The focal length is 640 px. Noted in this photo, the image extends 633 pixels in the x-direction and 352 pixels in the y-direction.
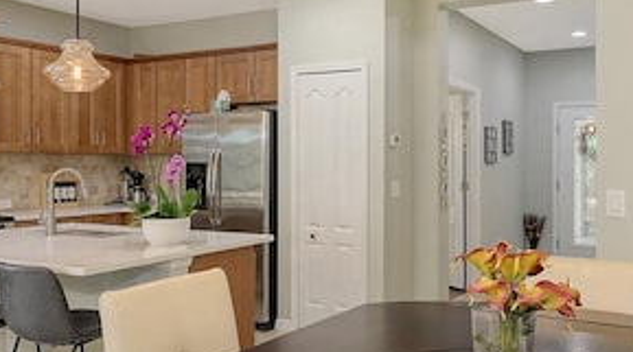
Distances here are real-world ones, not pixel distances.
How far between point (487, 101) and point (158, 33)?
3403 mm

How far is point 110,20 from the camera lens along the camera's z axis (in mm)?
6329

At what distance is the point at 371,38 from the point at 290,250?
1691mm

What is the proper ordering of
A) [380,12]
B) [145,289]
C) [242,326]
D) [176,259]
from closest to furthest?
[145,289] → [176,259] → [242,326] → [380,12]

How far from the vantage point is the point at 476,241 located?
6372 mm

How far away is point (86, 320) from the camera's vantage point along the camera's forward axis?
2797mm

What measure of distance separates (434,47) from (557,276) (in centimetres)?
295

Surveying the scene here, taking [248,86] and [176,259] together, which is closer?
[176,259]

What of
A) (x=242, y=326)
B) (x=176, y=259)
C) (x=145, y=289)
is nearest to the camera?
(x=145, y=289)

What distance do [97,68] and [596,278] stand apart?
268 centimetres

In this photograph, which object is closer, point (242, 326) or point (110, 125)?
point (242, 326)

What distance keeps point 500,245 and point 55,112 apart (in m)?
5.16

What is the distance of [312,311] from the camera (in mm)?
4820

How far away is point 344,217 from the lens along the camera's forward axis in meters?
4.60

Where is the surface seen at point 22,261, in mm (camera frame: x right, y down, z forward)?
(-1203, 350, 2761)

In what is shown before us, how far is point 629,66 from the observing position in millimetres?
2516

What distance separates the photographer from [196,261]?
3.21 metres

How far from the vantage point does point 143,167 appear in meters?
6.60

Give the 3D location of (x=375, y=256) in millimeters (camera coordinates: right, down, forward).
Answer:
(424, 561, 4470)

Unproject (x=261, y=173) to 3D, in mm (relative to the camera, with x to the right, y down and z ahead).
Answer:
(-404, -22, 4966)

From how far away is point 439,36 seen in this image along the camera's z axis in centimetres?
479

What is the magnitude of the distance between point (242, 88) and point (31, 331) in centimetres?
328

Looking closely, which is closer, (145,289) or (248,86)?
(145,289)
